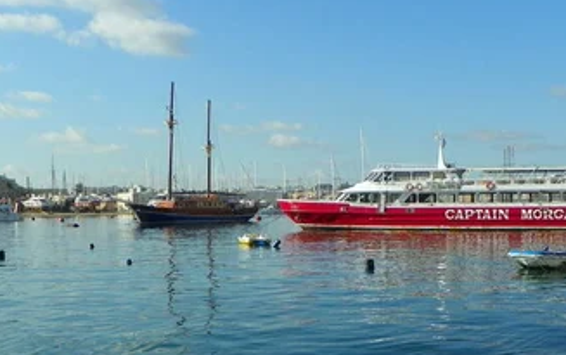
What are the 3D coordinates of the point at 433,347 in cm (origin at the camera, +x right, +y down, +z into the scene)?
(335, 377, 1791)

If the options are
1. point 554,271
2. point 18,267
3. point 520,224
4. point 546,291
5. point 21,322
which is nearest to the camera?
point 21,322

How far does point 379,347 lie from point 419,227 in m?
61.8

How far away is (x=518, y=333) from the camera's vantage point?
19715 mm

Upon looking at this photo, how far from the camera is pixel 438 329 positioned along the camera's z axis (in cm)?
2053

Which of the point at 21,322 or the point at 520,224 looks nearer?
the point at 21,322

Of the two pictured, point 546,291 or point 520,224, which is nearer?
point 546,291

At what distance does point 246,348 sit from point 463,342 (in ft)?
16.3

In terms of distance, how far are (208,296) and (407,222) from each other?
52.5 meters

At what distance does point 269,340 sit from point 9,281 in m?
21.0

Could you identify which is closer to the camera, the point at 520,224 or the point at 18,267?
the point at 18,267

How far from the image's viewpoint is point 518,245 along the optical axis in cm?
5825

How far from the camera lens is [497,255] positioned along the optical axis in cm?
4833

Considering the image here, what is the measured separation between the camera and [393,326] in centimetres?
2112

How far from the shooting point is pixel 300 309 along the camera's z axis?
24969 millimetres

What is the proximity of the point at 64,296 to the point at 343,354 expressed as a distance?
1557 centimetres

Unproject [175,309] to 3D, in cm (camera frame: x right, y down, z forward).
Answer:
(-332, 409, 2542)

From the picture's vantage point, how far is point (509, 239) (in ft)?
212

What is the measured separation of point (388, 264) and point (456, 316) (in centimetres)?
2014

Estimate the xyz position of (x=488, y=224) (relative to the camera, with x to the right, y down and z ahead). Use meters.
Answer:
(19.67, 4.46, 77.34)

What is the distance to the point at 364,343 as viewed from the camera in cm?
1835

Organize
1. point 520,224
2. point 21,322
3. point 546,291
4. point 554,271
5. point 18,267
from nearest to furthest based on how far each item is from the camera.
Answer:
point 21,322 < point 546,291 < point 554,271 < point 18,267 < point 520,224

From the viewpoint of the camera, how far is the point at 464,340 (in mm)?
18756
